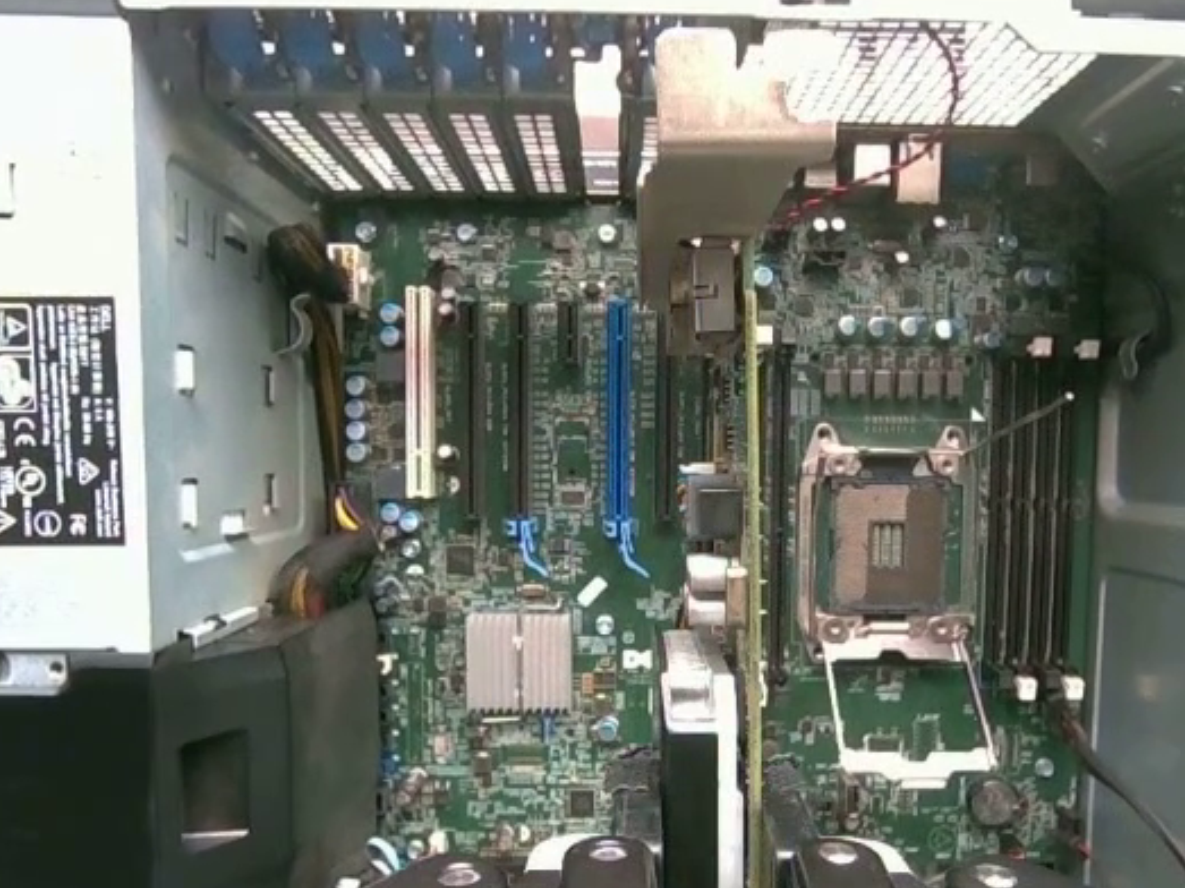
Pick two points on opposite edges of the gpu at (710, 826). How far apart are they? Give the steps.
Physical size ≈ 1.1 cm
Endpoints: (662, 828), (741, 825)
Apparent size = √((741 - 662)² + (828 - 825)²) = 79 px
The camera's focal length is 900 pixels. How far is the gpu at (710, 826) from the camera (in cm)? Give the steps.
Distance = focal length × physical size / apparent size = 900 × 1.1 / 79 = 12.5 cm
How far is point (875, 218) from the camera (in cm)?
37.4
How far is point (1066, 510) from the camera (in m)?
0.386
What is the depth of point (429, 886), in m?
0.096
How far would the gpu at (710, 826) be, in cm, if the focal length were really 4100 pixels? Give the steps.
Distance = focal length × physical size / apparent size = 4100 × 1.1 / 79 = 57.1 cm
